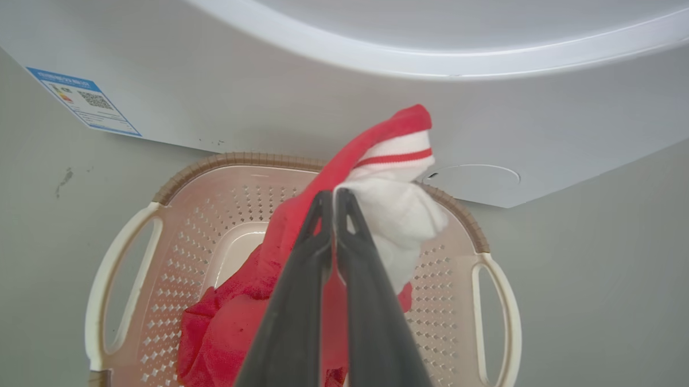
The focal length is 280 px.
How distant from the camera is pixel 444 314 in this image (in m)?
0.299

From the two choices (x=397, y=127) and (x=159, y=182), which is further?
(x=159, y=182)

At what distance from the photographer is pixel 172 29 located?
7.58 inches

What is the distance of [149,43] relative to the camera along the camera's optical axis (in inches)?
8.13

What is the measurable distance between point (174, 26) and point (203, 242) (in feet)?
0.716

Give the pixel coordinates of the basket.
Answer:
(148, 212)

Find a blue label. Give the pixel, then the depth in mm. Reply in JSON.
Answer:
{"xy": [84, 100], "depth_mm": 296}

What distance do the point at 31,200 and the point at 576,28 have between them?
600 mm

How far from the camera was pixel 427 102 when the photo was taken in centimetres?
23.2

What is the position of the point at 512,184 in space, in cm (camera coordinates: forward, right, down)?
(35.5, 21.1, -1.1)

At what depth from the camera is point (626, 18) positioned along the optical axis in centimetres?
16.0

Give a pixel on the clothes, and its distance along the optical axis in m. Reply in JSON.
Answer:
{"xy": [394, 206], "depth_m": 0.104}

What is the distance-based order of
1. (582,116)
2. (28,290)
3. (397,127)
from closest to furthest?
(397,127), (582,116), (28,290)

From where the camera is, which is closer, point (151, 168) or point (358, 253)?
point (358, 253)

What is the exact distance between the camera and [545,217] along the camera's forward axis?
479 millimetres

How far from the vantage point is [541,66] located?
0.188m

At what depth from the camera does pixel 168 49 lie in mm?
210

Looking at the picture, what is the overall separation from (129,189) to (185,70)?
9.13 inches

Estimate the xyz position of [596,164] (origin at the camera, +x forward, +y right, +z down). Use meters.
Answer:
(0.286, 0.261, -0.030)

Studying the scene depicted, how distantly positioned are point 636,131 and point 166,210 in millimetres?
406
